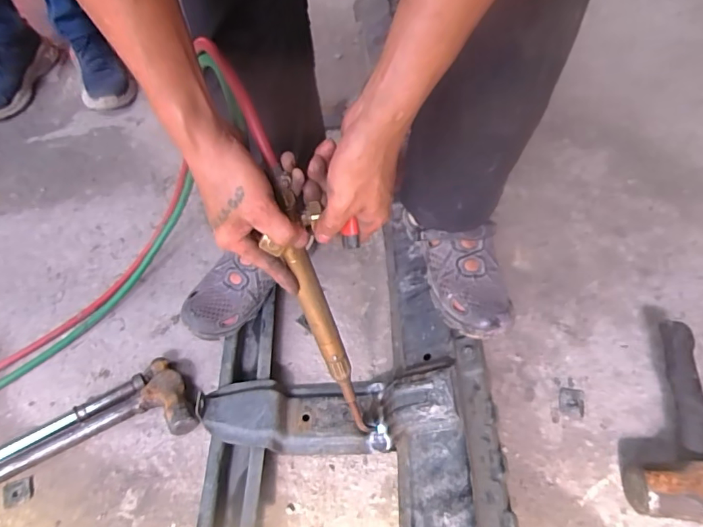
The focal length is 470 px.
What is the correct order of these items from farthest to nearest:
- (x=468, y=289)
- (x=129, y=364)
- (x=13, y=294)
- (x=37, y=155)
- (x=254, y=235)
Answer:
(x=37, y=155) → (x=13, y=294) → (x=129, y=364) → (x=468, y=289) → (x=254, y=235)

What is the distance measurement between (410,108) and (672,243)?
2.186 feet

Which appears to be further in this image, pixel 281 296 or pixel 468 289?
pixel 281 296

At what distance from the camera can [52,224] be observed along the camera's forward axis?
87.7cm

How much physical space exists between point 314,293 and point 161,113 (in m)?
0.210

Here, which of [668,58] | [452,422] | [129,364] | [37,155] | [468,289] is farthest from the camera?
[668,58]

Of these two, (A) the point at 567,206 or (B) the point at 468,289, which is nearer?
(B) the point at 468,289

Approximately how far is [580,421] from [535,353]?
0.107 meters

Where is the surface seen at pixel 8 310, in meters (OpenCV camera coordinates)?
(-0.573, 0.080, 0.748)

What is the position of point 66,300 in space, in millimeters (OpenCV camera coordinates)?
(-481, 64, 764)

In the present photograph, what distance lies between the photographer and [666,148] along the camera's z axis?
952 mm

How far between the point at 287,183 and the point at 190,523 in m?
0.446

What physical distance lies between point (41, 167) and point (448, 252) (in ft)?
2.832

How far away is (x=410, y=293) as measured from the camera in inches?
27.63

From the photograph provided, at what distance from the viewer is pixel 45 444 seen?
603 millimetres

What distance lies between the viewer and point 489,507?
19.30 inches

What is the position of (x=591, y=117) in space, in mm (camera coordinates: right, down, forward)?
(471, -284, 1003)

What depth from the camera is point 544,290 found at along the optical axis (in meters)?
0.771

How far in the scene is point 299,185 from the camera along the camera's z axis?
43.3 centimetres

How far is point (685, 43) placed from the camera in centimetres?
114.7

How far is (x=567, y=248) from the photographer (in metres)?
0.819

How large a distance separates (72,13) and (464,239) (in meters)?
0.977

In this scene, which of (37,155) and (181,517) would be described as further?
(37,155)
